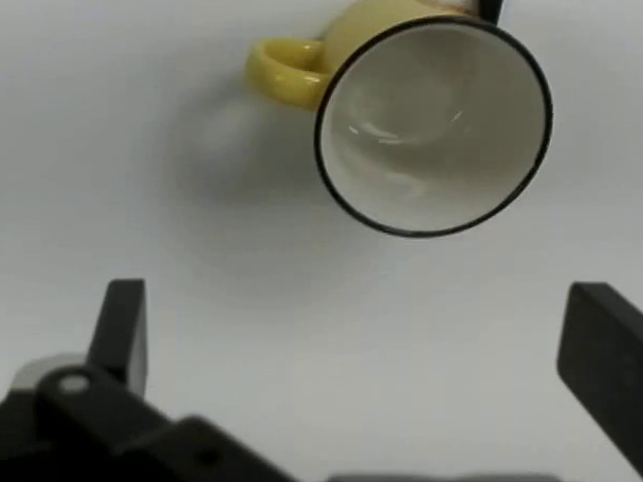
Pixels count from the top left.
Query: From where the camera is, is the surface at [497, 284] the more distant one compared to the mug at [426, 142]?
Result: Yep
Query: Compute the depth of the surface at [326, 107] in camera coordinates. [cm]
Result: Roughly 32.9 cm from the viewpoint.
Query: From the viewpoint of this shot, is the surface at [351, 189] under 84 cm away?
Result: Yep
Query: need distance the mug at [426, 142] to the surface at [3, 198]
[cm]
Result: I get 23.7 cm.
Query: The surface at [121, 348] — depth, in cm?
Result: Depth: 12.6 cm.
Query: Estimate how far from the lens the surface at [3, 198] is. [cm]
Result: It's about 42.6 cm away.
